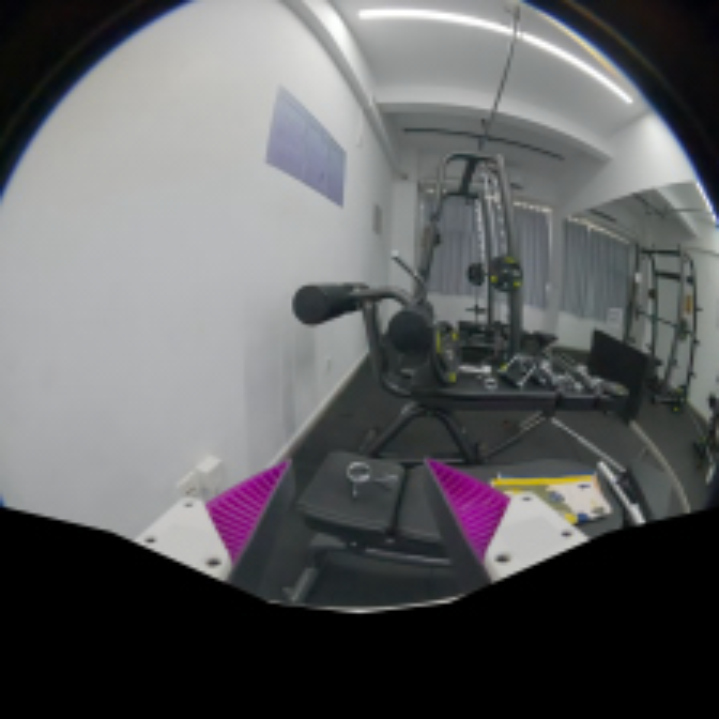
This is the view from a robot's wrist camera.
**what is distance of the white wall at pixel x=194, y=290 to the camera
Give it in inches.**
~28.1 in.

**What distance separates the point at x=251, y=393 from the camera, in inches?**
~43.7 in.

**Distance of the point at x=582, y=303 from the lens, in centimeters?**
~384.0 cm.

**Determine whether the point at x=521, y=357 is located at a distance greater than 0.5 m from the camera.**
Yes.

